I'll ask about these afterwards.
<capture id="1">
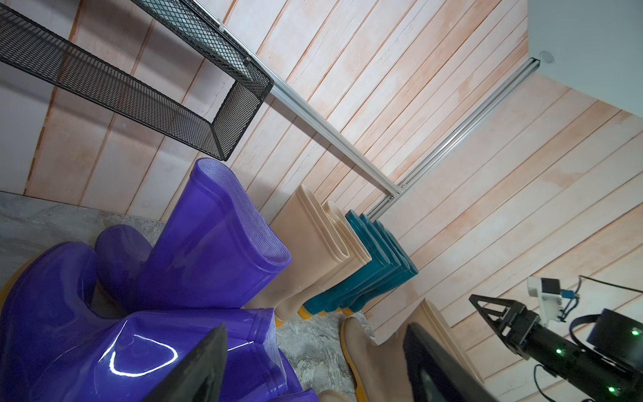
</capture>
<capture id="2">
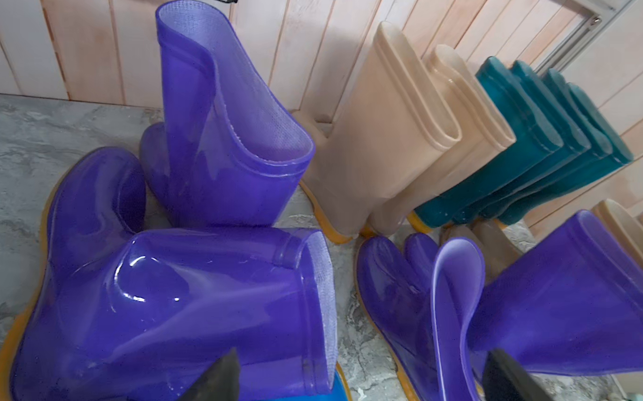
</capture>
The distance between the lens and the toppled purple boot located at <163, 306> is 10.1 inches.
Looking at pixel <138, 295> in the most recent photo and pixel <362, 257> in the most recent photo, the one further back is pixel <362, 257> in the most recent photo.
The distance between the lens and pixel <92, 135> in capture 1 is 14.1 inches.
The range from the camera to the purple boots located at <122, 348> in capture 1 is 8.4 inches.
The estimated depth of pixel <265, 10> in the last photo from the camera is 18.1 inches.
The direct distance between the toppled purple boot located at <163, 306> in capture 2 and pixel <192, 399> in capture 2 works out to 7.8 inches.
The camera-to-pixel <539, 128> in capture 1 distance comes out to 27.2 inches.
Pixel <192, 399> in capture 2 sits 3.1 inches from the camera.
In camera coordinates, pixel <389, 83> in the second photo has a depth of 12.9 inches.
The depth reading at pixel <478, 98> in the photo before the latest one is 30.5 inches.
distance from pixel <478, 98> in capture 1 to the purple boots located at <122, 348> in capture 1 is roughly 41.2 inches
